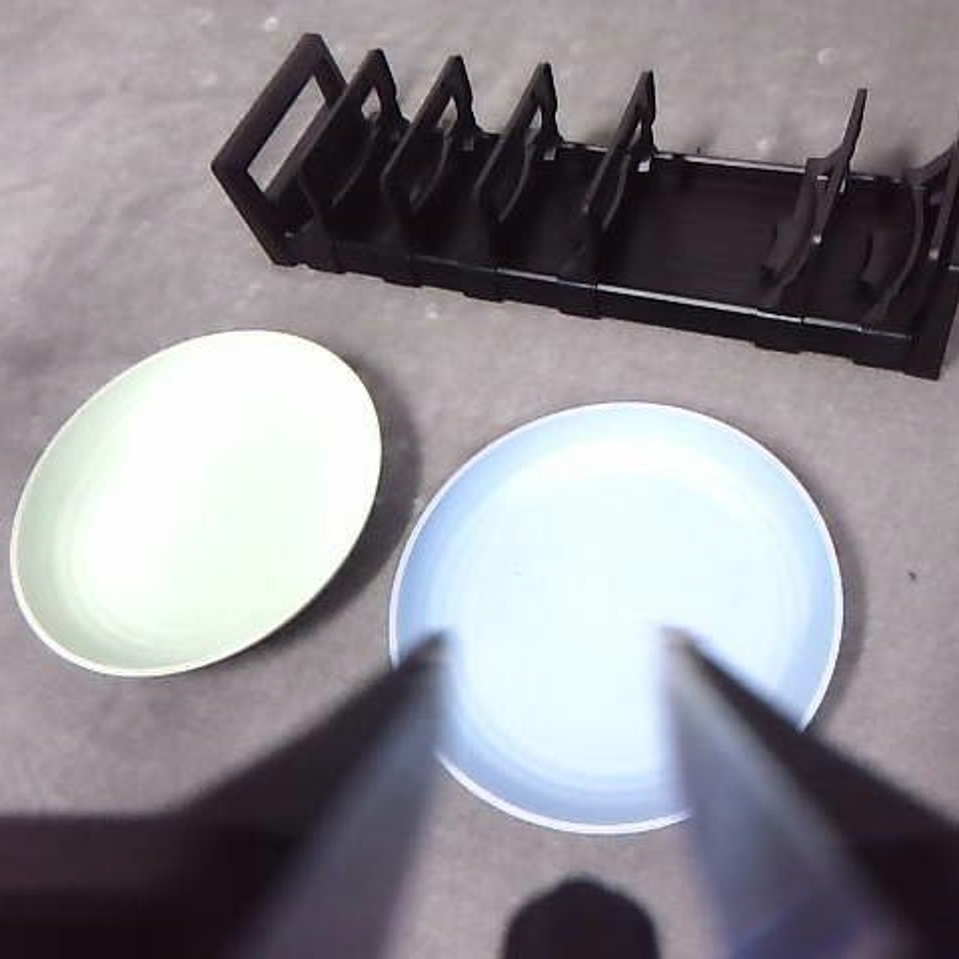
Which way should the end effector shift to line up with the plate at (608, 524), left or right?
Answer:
Going by the photo, right.
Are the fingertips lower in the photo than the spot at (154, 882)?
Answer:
No.
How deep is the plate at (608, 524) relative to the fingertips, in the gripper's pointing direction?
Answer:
About 0.297m, forward only.
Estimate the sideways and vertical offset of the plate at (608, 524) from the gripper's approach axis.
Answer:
It's 0.019m to the right and 0.109m down in the gripper's frame.
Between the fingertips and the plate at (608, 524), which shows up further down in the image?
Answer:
The fingertips are further down in the image.
